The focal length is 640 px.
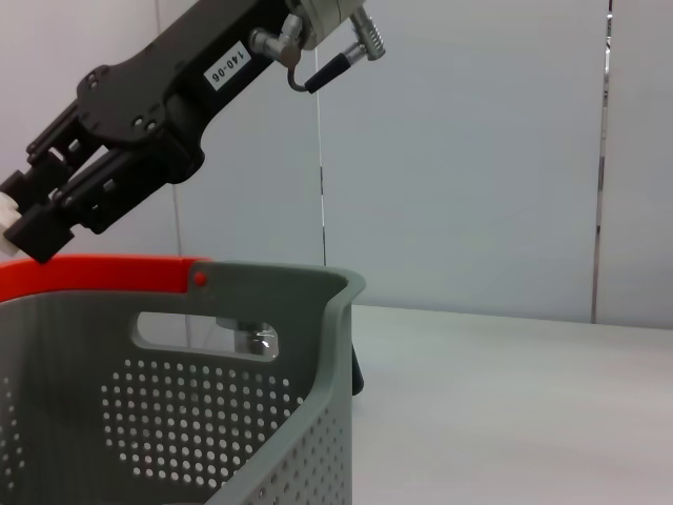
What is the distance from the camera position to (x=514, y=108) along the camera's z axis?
84.4cm

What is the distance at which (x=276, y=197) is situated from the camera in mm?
1005

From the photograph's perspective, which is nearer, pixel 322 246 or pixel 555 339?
pixel 555 339

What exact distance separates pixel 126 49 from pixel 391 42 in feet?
1.455

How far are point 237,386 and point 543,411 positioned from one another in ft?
1.064

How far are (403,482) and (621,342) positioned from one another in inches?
16.16

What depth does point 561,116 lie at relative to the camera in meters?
0.824

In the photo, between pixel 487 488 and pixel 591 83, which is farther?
pixel 591 83

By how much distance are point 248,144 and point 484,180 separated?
1.203 feet

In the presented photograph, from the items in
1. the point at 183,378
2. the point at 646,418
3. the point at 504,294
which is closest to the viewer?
the point at 183,378

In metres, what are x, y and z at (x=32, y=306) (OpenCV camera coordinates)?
(-0.198, 0.033, 0.431)

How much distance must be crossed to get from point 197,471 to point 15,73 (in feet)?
1.283

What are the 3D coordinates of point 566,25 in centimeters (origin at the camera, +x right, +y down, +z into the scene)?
(29.3, -28.7, 80.0)

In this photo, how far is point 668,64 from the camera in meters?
0.768

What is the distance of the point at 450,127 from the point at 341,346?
63.7 cm

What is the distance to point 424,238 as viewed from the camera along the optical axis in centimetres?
92.8

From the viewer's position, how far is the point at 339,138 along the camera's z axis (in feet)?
3.105

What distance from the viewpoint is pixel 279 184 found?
39.29 inches

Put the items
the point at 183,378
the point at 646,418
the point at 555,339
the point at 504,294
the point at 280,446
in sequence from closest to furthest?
the point at 280,446
the point at 183,378
the point at 646,418
the point at 555,339
the point at 504,294

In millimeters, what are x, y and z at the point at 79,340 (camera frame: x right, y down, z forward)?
(-172, 57, 443)

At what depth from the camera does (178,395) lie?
436mm

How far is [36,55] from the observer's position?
0.568 metres

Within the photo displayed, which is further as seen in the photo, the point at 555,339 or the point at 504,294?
the point at 504,294
